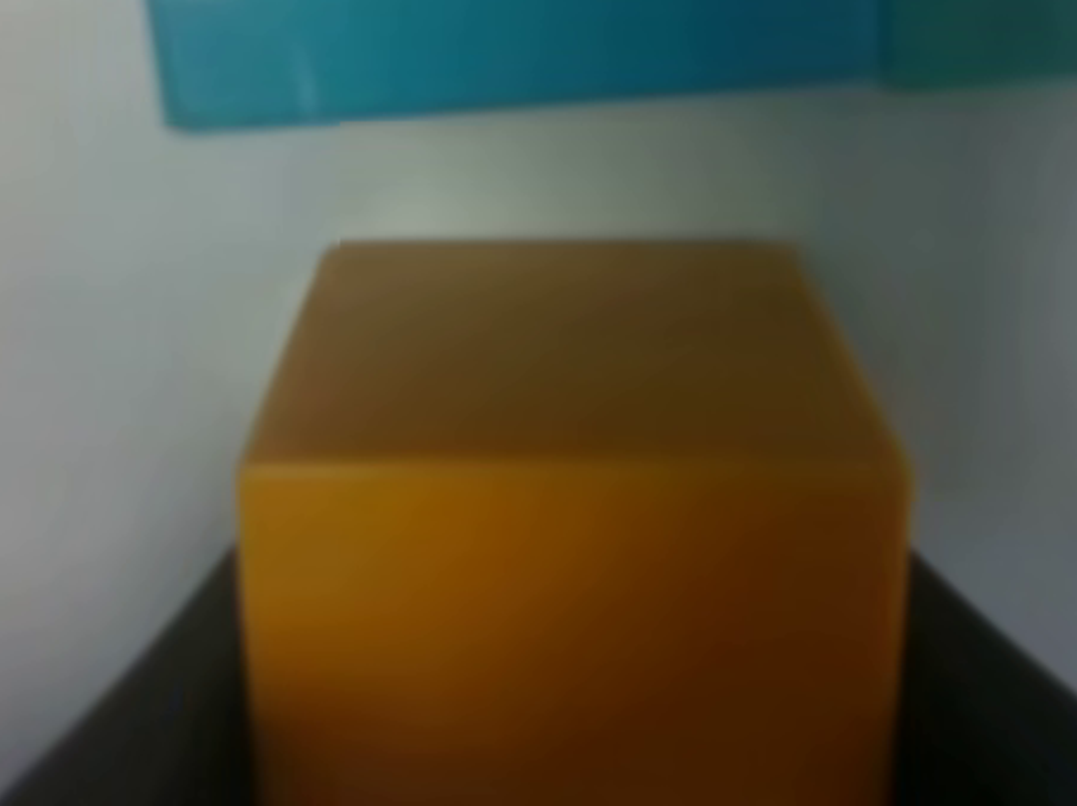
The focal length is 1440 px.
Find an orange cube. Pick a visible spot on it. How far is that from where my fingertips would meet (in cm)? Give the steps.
Where the fingertips would meet: pixel (527, 598), depth ≈ 12.0 cm
Orange cube: pixel (574, 495), depth ≈ 8.6 cm
Ahead = object depth - fingertip depth = 8.6 - 12.0 = -3.4 cm
Right of the fingertips ≈ 0.2 cm
Down from the fingertips ≈ -1.5 cm
Distance = √(ahead² + right² + down²) = √((-3.4)² + 0.2² + (-1.5)²) = 3.7 cm
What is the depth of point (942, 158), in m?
0.126
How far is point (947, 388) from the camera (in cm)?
13.3
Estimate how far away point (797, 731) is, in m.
0.091
